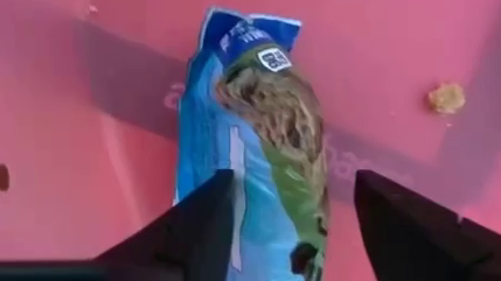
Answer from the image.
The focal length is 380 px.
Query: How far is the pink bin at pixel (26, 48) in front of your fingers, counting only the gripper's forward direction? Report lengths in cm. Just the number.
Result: 1.9
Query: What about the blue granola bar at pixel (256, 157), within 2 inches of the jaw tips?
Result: yes
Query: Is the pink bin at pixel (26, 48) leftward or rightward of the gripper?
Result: left
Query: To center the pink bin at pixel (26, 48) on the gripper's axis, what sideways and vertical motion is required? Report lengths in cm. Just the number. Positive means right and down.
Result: [-8.2, -3.6]
